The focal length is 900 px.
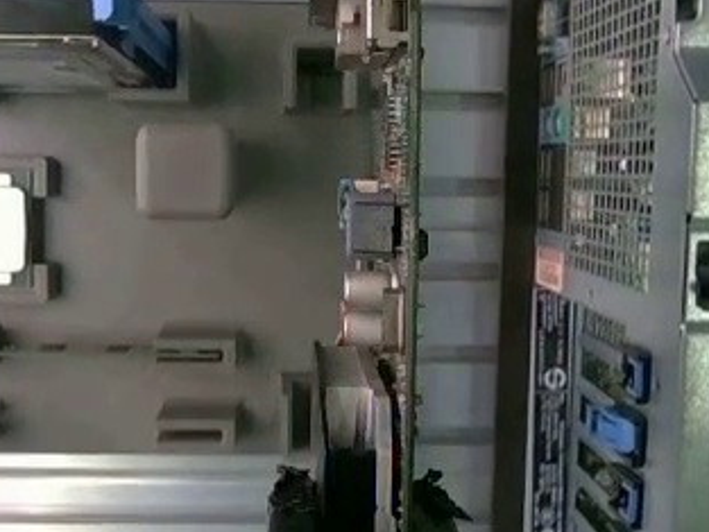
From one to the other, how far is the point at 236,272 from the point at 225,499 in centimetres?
10.9

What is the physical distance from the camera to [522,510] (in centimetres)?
42.3

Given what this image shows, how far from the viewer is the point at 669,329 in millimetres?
269

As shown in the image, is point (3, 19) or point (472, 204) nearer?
point (3, 19)

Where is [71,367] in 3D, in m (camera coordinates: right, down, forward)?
(-0.131, 0.047, 0.410)

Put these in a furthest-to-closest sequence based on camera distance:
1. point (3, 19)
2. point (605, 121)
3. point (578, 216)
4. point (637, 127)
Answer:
1. point (578, 216)
2. point (605, 121)
3. point (637, 127)
4. point (3, 19)

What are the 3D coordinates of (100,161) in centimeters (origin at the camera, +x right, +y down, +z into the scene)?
(-11.6, -4.8, 40.2)

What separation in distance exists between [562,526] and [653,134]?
21.0 centimetres

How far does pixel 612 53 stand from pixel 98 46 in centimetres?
17.7

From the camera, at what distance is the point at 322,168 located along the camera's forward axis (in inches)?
16.19

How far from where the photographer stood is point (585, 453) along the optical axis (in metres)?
0.403

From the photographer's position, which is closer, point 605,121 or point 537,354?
point 605,121

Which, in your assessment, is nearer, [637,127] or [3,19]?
[3,19]

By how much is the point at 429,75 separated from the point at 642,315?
174 mm

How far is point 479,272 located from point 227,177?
0.187 metres

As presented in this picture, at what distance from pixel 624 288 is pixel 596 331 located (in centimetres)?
5.4

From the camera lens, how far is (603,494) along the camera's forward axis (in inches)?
15.00

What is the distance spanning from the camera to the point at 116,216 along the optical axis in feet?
1.330

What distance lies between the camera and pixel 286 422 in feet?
1.257

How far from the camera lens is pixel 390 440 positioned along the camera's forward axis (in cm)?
13.4

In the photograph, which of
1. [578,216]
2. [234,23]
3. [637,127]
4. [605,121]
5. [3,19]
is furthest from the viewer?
[234,23]

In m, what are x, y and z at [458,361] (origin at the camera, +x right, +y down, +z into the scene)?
(0.049, 0.045, 0.430)

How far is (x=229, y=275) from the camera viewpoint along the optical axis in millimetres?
413
